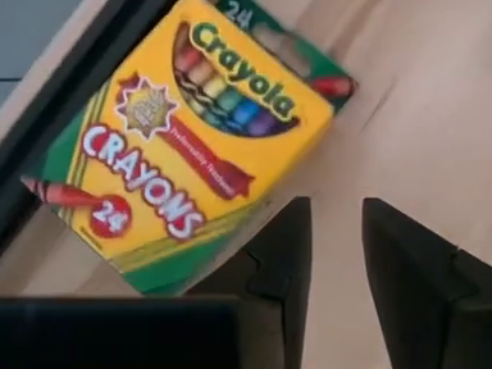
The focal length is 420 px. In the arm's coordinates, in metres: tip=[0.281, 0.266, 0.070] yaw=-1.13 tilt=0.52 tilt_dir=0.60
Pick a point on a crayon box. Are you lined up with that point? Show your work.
Crayon box: at (204, 118)
Going straight down, the gripper lands at: (339, 218)
Error right in the picture ~ -0.049 m
Error up in the picture ~ 0.036 m
Picture right, in the arm's axes = (cos(yaw), sin(yaw)) = (cos(-1.13), sin(-1.13)) = (0.427, -0.904)
Picture up, in the arm's axes = (-sin(yaw), cos(yaw)) = (0.904, 0.427)
Move = error right * picture right + error up * picture up = -0.049 * (0.427, -0.904) + 0.036 * (0.904, 0.427) = (0.012, 0.060) m
New position = tip + move = (0.281, 0.266) + (0.012, 0.060) = (0.293, 0.326) m
Distance to move = sqrt(0.012**2 + 0.060**2) = 0.061 m
Lined up (within 0.02 m)? 0.061 >= 0.02, so no
